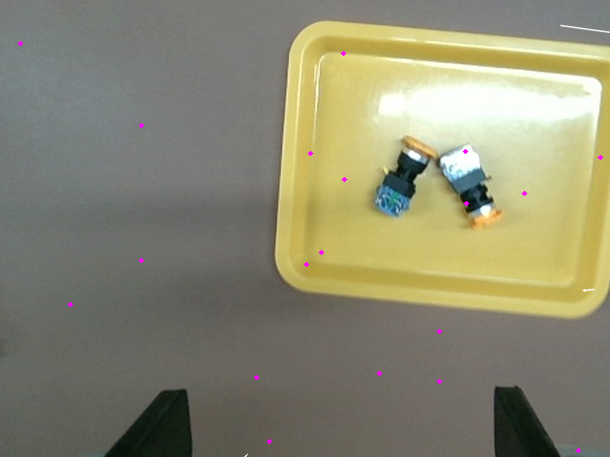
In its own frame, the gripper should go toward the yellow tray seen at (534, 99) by 172 mm to the right and 128 mm up.
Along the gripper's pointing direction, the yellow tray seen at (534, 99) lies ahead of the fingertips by 367 mm.
